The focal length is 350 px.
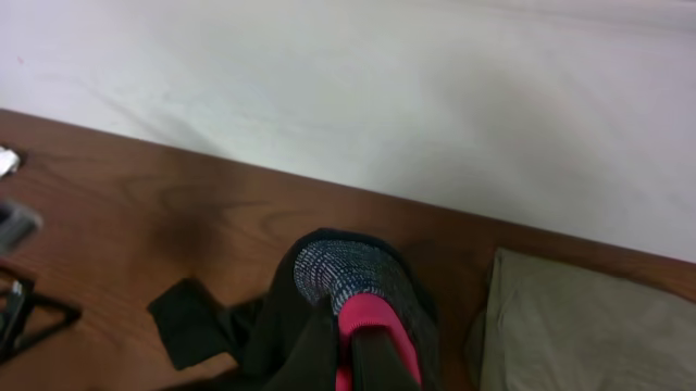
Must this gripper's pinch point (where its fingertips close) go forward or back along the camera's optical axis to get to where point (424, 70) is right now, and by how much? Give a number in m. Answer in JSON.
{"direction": "forward", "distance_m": 0.302}

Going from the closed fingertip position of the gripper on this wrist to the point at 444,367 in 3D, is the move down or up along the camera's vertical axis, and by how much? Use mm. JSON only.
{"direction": "down", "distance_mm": 204}

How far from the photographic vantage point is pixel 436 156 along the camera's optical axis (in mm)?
509

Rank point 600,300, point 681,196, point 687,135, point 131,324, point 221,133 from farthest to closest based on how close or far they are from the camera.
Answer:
1. point 221,133
2. point 131,324
3. point 600,300
4. point 681,196
5. point 687,135

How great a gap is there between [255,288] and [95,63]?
43.7 centimetres

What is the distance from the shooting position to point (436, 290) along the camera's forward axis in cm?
53.7

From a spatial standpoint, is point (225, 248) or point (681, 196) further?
point (225, 248)

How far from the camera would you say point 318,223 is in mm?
604

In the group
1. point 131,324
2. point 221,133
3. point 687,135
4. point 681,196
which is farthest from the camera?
point 221,133

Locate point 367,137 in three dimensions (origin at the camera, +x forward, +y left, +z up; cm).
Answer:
(51.8, -3.3, 8.3)

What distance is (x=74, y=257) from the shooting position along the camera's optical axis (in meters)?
0.586

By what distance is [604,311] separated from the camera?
0.471 metres

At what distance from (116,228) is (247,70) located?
37.8 centimetres

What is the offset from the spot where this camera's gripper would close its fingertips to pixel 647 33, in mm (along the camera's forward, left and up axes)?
(208, -262, 174)

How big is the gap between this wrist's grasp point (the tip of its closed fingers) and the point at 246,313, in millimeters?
476

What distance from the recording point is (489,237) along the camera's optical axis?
57.9 centimetres

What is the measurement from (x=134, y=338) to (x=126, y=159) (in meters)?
0.356

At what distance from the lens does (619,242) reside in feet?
1.813

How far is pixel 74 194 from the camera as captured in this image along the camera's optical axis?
65.5 cm

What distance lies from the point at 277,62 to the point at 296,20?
0.233 feet

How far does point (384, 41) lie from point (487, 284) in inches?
15.04

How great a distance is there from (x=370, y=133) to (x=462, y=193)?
0.606ft

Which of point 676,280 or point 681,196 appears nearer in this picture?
point 681,196

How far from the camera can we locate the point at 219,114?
57.5 cm

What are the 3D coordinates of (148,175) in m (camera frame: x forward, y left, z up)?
(0.671, 0.376, 0.035)

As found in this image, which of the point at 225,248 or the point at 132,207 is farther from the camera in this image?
the point at 132,207

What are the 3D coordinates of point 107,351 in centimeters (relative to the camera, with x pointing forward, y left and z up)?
(50.6, 34.4, -22.9)
